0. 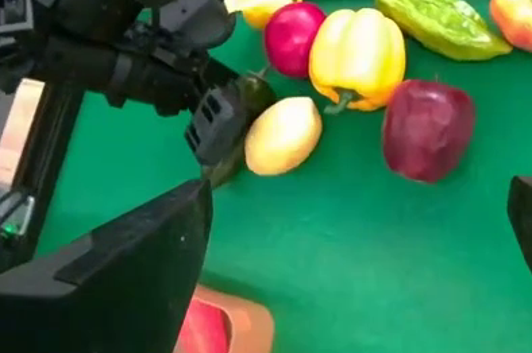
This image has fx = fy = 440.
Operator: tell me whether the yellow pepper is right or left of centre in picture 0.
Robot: Right
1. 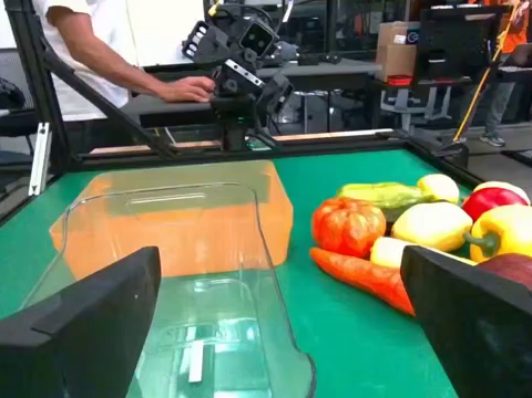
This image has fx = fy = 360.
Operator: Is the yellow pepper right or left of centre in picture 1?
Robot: Right
